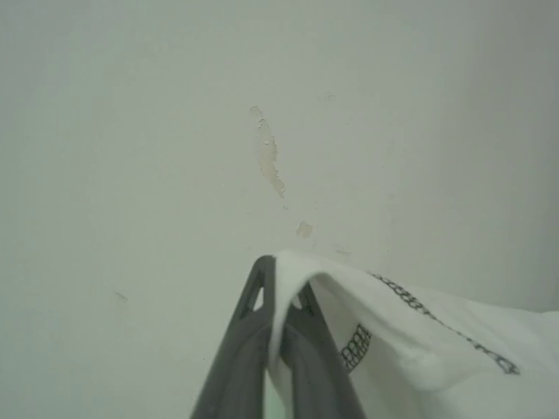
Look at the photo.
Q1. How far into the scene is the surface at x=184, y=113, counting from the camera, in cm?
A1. Around 33.6 cm.

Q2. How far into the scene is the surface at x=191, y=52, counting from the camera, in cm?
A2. Around 34.1 cm.

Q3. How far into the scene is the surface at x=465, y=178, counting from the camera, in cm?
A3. Around 40.5 cm.

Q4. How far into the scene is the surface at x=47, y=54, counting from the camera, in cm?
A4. Around 30.6 cm.

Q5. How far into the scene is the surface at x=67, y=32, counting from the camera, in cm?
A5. Around 31.3 cm.

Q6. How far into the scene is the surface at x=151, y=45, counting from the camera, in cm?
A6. Around 33.1 cm.

